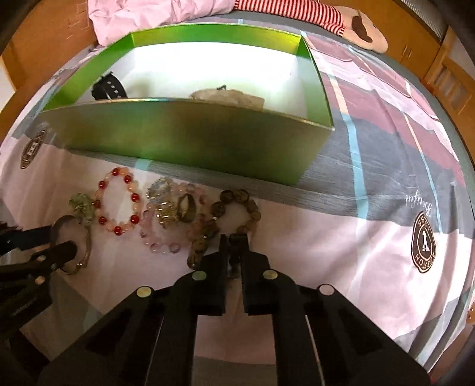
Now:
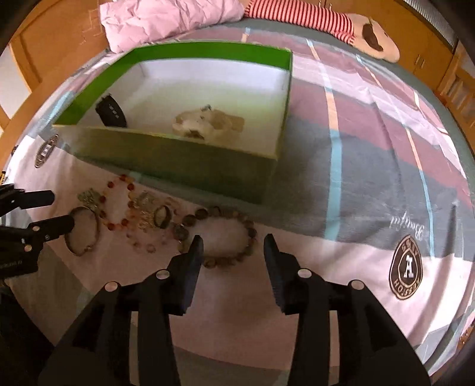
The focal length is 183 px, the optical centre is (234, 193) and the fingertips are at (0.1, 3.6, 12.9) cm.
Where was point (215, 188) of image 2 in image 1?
[241, 170]
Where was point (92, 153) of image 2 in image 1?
[88, 141]
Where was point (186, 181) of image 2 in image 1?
[205, 164]
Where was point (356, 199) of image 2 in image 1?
[376, 178]
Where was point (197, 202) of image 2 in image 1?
[223, 188]
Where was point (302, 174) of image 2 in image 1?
[327, 155]
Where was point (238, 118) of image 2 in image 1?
[258, 98]
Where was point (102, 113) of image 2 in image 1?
[100, 95]
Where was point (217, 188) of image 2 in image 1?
[243, 170]
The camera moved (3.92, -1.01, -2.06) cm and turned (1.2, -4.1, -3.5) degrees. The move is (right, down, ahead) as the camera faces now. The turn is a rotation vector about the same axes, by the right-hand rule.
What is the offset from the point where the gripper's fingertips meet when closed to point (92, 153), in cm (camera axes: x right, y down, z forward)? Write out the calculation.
Match in image 1: (88, 141)
Lens distortion: too large to triangulate
Depth by eye ≈ 17.5 cm
Right of the camera ≈ -18.0 cm
Down from the camera ≈ -5.1 cm
Offset = (right, down, depth) - fingertips = (-18.0, -5.1, 17.5) - (0.1, 3.6, 12.9) = (-18.1, -8.7, 4.6) cm
If I closed now, would that point be between the fingertips? no
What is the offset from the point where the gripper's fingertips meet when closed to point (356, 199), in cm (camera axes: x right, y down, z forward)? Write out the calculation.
Match in image 1: (376, 178)
Lens distortion: too large to triangulate
Depth by eye ≈ 17.4 cm
Right of the camera ≈ 13.7 cm
Down from the camera ≈ 0.7 cm
Offset = (right, down, depth) - fingertips = (13.7, 0.7, 17.4) - (0.1, 3.6, 12.9) = (13.6, -2.9, 4.5) cm
If I closed now, would that point be between the fingertips? no
